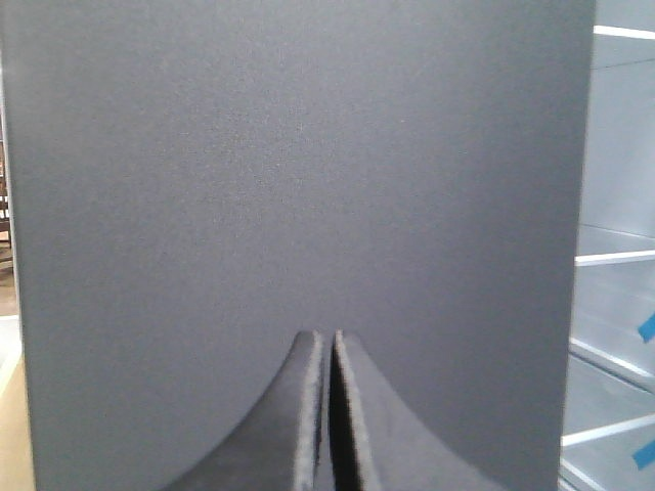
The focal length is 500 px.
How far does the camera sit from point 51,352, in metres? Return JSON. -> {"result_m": 0.364}
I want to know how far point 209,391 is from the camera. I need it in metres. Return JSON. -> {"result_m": 0.403}
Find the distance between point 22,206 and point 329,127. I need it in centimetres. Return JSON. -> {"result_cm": 22.8}
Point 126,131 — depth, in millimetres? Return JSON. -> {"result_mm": 362}
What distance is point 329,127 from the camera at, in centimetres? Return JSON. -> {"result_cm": 40.5}
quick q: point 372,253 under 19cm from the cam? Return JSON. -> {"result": false}
